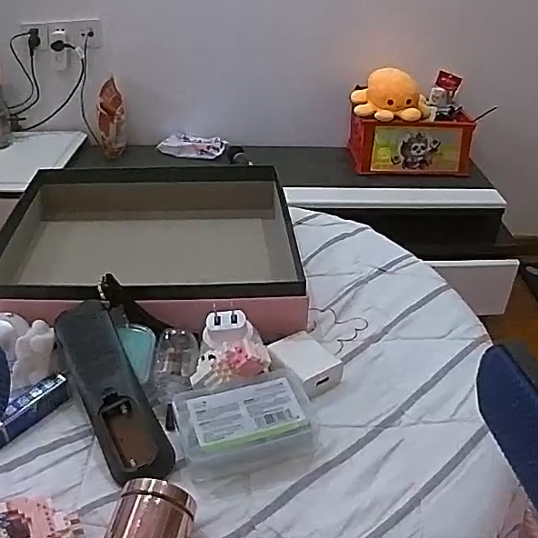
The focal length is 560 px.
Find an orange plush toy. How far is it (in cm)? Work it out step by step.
Location: (388, 99)
Edges: (351, 94), (421, 94)
Apparent span = 421 - 351 = 70 px
True span ≈ 19.4 cm
Depth = focal length × true span / apparent span = 560 × 19.4 / 70 = 155.2 cm
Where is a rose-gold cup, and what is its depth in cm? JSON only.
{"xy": [151, 521], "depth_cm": 26.6}
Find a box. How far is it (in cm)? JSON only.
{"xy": [196, 243], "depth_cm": 59.9}
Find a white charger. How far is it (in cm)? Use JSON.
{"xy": [297, 353], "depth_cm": 42.2}
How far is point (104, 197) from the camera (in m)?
0.651
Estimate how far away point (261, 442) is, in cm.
33.2
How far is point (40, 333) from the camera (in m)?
0.405
